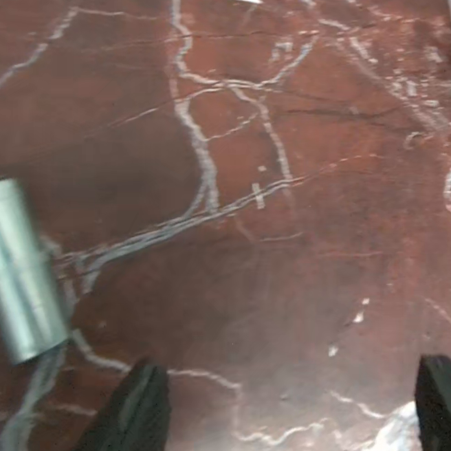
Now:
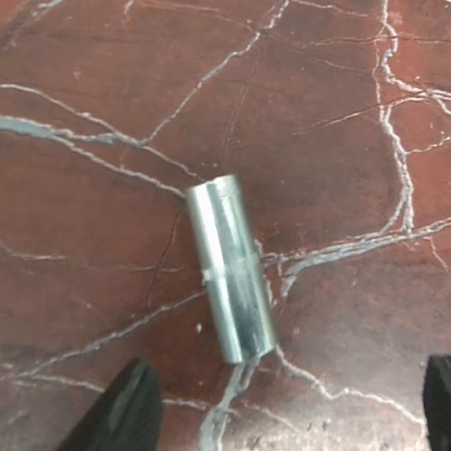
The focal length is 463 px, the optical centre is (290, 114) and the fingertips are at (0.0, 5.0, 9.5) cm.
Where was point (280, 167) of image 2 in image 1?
[74, 169]
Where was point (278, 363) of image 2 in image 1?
[83, 358]
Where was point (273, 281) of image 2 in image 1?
[73, 280]
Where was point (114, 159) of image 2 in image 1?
out of view
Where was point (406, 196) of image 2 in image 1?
[208, 179]
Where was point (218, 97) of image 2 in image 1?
[2, 109]
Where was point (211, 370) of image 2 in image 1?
[9, 379]
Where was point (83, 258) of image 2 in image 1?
out of view
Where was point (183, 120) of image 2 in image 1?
out of view
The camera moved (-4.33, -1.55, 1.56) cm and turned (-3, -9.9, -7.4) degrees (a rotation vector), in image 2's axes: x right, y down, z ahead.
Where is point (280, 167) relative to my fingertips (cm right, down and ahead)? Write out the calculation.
Match in image 1: (74, 169)
Lens distortion: small
With the camera's turn undone = (74, 169) rotated by (3, 9.9, 7.4) degrees = (162, 120)
Disparity in x = 162 - 280 = -118 px
Pixels from centre = 162 - 290 = -128 px
Depth = (focal length · move right - pixels from centre · move ahead) / disparity = (463 · (-4.33) - (-128) · 1.56) / (-118) = (-2004.79 - (-199.68)) / (-118) = -1805.11 / (-118) = 15.3 cm
Right of the camera ≈ -0.4 cm
Down from the camera ≈ 1.6 cm
Offset = (right, down, depth) - fingertips = (-0.4, 1.6, 15.3) - (0.0, 5.0, 9.5) = (-0.4, -3.4, 5.8) cm
Between the fingers? no
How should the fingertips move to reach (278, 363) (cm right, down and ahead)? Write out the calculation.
Match in image 1: (83, 358)
Lens distortion: small
With the camera's turn undone = (83, 358) rotated by (3, 9.9, 7.4) degrees = (151, 293)
Disparity in x = 151 - 278 = -127 px
Pixels from centre = 151 - 290 = -139 px
Depth = (focal length · move right - pixels from centre · move ahead) / disparity = (463 · (-4.33) - (-139) · 1.56) / (-127) = (-2004.79 - (-216.84)) / (-127) = -1787.95 / (-127) = 14.1 cm
Right of the camera ≈ -0.4 cm
Down from the camera ≈ 7.2 cm
Offset = (right, down, depth) - fingertips = (-0.4, 7.2, 14.1) - (0.0, 5.0, 9.5) = (-0.4, 2.2, 4.6) cm
Between the fingers? no
